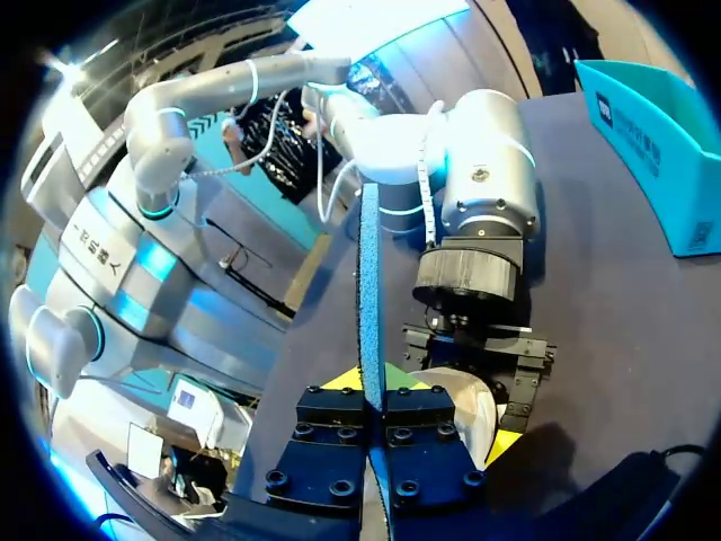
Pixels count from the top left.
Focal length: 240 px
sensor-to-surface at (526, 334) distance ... 14.3 cm
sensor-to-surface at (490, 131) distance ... 17.9 cm
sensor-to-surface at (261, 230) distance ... 217.4 cm
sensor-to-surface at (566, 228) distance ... 22.3 cm
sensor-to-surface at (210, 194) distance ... 173.5 cm
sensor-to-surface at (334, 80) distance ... 39.5 cm
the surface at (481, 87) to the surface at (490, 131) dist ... 162.4 cm
